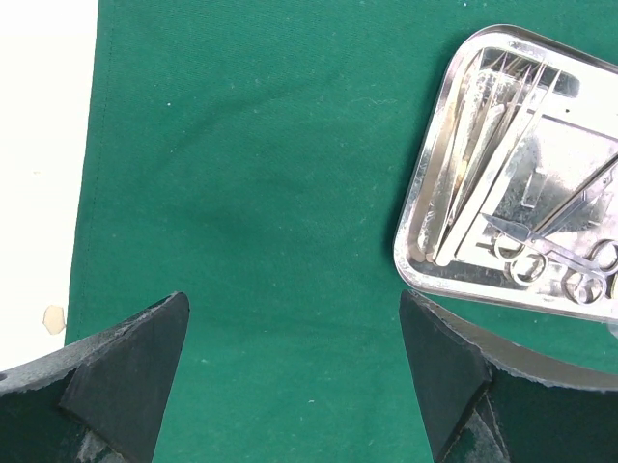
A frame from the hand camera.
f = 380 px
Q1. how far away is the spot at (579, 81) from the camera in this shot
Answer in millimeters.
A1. 235

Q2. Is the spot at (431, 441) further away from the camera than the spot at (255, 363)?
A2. no

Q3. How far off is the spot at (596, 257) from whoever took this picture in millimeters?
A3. 278

